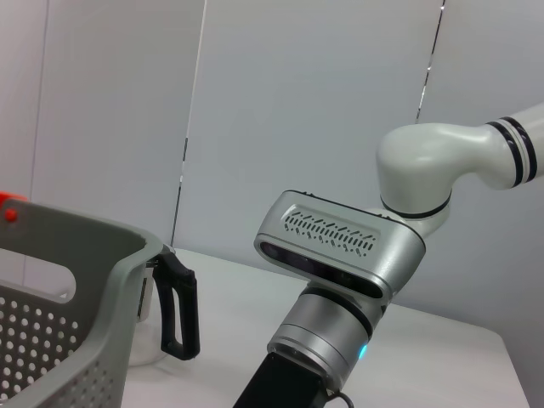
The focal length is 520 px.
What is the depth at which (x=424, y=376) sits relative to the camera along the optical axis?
640mm

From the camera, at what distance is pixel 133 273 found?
0.271 m

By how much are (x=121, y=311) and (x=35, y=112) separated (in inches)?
15.12

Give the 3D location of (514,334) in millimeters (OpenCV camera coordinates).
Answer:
(411, 211, 865)

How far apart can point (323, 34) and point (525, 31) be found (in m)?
0.306

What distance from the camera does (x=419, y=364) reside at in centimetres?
67.0

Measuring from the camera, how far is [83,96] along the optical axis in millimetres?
640

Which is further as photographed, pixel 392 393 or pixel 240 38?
pixel 240 38

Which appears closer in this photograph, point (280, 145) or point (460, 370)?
point (460, 370)

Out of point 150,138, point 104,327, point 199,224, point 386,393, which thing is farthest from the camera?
point 199,224

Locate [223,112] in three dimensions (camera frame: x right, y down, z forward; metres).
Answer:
(-0.076, -0.167, 0.913)

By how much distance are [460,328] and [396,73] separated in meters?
0.419

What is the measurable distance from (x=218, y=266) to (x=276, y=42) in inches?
15.58

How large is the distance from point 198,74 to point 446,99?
0.419 metres

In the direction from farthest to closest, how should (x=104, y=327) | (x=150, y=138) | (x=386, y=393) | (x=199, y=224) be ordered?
(x=199, y=224) → (x=150, y=138) → (x=386, y=393) → (x=104, y=327)

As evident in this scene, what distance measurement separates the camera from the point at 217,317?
69.5cm

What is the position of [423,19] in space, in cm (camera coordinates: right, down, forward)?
(24.7, -29.4, 82.0)

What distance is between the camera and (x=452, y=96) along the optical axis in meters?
0.829

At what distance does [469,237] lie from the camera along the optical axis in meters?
0.858

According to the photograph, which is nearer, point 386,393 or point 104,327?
point 104,327

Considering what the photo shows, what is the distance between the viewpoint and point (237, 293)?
0.791 m

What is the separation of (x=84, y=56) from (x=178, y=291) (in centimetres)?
31.4

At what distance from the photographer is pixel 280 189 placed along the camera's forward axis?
0.912 meters
